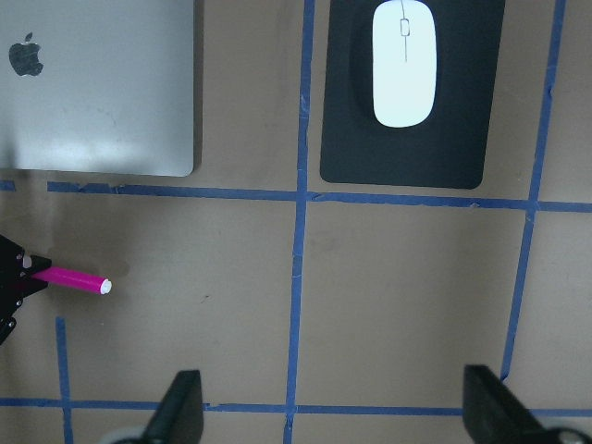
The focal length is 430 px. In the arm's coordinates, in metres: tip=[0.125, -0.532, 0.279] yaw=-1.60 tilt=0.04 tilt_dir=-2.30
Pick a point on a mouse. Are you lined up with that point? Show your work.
Mouse: at (403, 28)
Spot straight below the gripper: (301, 240)
Offset right in the picture ≈ 0.094 m
Offset up in the picture ≈ 0.196 m
Picture right, in the arm's axes = (cos(yaw), sin(yaw)) = (cos(-1.60), sin(-1.60)) = (-0.029, -1.000)
Picture up, in the arm's axes = (-sin(yaw), cos(yaw)) = (1.000, -0.029)
Move = offset right * picture right + offset up * picture up = 0.094 * (-0.029, -1.000) + 0.196 * (1.000, -0.029) = (0.193, -0.100) m
New position = tip + move = (0.125, -0.532) + (0.193, -0.100) = (0.318, -0.632) m
Distance to move = sqrt(0.193^2 + (-0.100)^2) = 0.217 m
Lined up (within 0.02 m)? 0.217 >= 0.02, so no
